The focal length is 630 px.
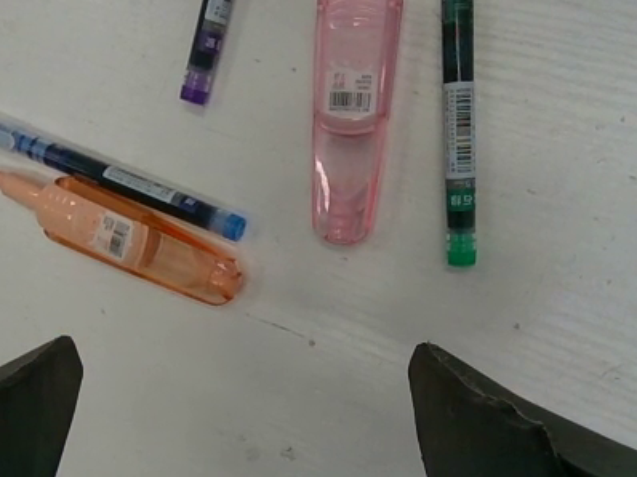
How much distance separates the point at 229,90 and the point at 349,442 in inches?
5.46

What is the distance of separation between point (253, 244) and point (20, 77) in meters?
0.118

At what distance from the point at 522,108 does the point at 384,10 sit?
0.174ft

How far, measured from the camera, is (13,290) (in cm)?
26.5

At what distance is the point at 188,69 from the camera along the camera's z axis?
0.225 meters

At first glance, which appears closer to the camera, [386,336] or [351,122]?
[351,122]

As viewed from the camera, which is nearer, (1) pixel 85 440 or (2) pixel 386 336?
(2) pixel 386 336

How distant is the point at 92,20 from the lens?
23.8 cm

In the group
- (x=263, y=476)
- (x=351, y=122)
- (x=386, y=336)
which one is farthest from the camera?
(x=263, y=476)

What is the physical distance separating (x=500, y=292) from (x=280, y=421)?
3.81 inches

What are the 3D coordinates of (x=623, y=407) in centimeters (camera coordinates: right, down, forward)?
(10.1, 5.6, 21.2)

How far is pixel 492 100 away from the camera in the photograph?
0.209 metres

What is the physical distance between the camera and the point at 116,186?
0.236 meters

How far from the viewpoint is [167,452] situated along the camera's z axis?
10.14 inches

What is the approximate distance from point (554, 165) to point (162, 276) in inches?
5.57

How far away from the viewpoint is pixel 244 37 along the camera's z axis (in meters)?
0.225

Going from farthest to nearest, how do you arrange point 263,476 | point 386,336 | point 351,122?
point 263,476 → point 386,336 → point 351,122

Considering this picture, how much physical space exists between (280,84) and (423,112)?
0.050 metres

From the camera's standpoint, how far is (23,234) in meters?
0.259

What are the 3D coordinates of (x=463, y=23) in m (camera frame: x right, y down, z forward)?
(0.044, -0.065, 0.200)

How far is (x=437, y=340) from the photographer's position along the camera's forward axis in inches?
8.79

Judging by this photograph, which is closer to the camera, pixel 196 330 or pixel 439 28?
pixel 439 28

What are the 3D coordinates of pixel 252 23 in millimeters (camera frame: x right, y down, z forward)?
(-24, -75, 223)
